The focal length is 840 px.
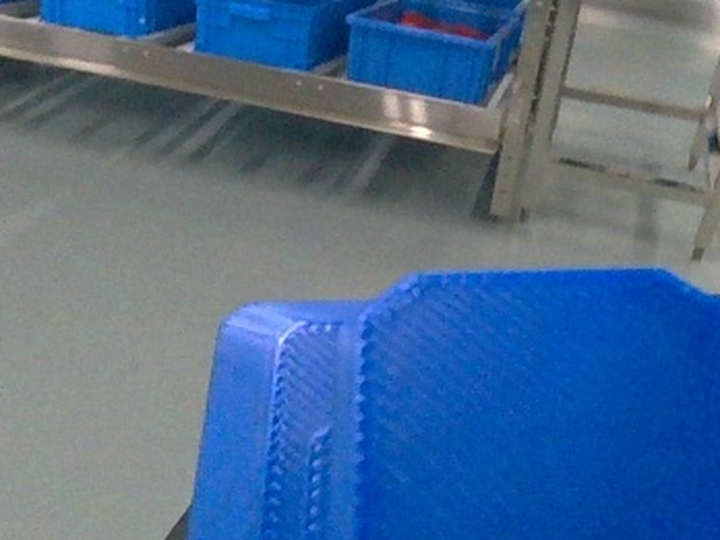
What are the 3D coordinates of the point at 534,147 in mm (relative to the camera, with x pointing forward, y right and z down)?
(2121, 445, -311)

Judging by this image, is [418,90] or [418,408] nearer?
[418,408]

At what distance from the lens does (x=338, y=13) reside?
216.8cm

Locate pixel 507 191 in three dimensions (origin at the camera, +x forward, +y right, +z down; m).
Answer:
(2.169, 0.384, -0.204)

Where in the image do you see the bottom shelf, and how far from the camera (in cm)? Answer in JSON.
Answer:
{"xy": [174, 61], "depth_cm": 211.1}

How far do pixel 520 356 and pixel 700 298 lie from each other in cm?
1.6

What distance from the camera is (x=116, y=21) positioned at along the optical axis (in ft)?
7.25

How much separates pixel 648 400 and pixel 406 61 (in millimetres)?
1968

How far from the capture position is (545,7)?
6.178ft

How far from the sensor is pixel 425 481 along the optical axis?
0.208 ft

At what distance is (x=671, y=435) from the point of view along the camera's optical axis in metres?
0.06

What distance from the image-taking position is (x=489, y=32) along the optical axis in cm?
229.3

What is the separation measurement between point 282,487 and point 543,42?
6.538ft

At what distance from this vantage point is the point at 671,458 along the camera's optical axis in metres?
0.06

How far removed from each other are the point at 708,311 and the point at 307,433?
35mm

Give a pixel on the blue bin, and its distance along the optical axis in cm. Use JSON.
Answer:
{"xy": [435, 42], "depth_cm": 191.9}

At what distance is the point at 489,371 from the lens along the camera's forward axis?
67mm

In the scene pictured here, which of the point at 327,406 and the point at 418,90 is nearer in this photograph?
the point at 327,406
